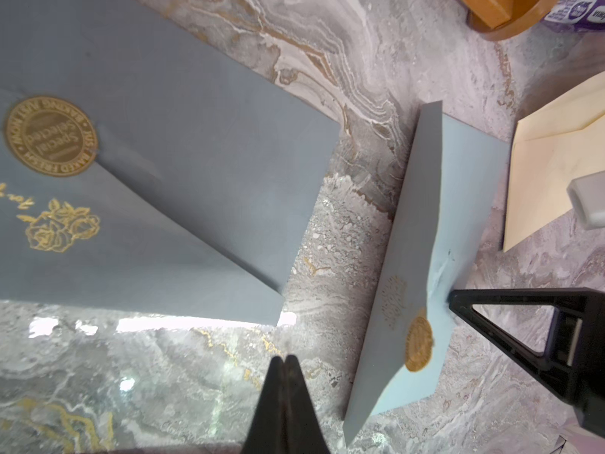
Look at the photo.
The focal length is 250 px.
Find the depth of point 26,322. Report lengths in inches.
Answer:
3.6 in.
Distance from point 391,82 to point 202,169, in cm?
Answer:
11.5 cm.
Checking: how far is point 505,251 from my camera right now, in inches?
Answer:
10.0 in.
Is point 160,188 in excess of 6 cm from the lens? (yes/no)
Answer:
Yes.
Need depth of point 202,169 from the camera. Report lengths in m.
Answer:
0.108 m.
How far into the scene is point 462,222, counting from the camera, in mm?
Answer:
210 mm.
